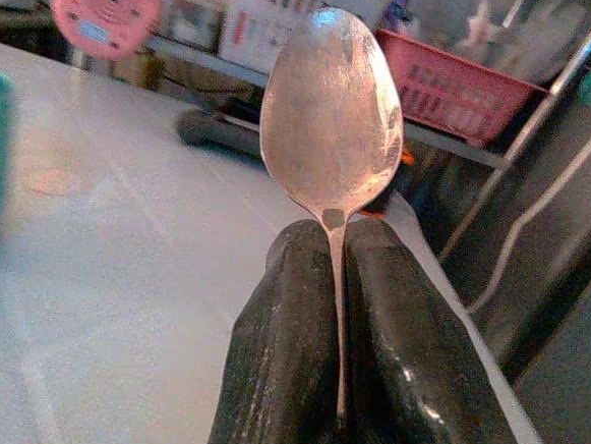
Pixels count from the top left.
I'd like to know how much farther pixel (491, 13) is than pixel (99, 12) from where the camera is. (Unit: cm) Answer: 34.5cm
Give me the range from the camera to pixel (47, 417). (Unit: cm) Answer: 17.1cm
From the camera, how far is pixel (472, 150), in cm? Answer: 71.0cm
What's the z-distance of pixel (537, 164) from the camera, in cm? Answer: 68.3cm
Check whether pixel (287, 9) lies at a greater depth than pixel (70, 369). Yes or no? Answer: yes
